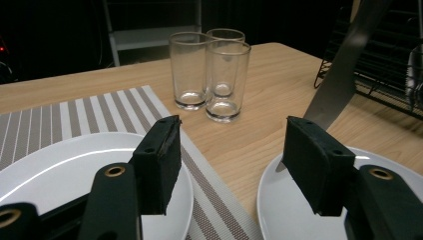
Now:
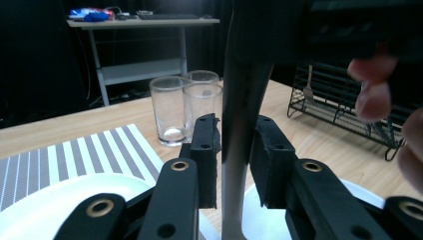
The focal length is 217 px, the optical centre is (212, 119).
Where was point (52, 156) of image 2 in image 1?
[64, 112]
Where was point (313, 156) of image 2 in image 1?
[343, 131]
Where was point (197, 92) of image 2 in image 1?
[220, 51]
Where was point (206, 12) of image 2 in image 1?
out of view
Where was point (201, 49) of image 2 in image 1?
[217, 16]
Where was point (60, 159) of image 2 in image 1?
[73, 116]
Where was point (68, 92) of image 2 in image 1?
[80, 55]
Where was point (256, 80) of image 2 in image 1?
moved
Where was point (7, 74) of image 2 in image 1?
[19, 33]
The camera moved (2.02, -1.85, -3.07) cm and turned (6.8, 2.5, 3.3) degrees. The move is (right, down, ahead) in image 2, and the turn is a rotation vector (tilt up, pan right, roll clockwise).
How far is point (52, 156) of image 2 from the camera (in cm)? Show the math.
In image 1: (64, 112)
Lens distortion: small
Corrected for the turn = (64, 112) rotated by (-6.8, -2.5, -3.3) degrees = (49, 147)
Parallax in y = 147 − 156 = -9 px, too small to triangulate
Estimated depth ≈ 34.5 cm
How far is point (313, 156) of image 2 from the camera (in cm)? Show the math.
In image 1: (343, 131)
Lens distortion: small
Corrected for the turn = (343, 131) rotated by (-6.8, -2.5, -3.3) degrees = (333, 149)
Parallax in x = 333 − 313 = 20 px
Pixels from centre = 333 − 212 = 121 px
Depth = (focal length × move right − pixels from centre × move ahead) / parallax = (217 × 2.02 − 121 × (-3.07)) / 20 = (438.34 − (-371.47)) / 20 = 809.81 / 20 = 40.5 cm
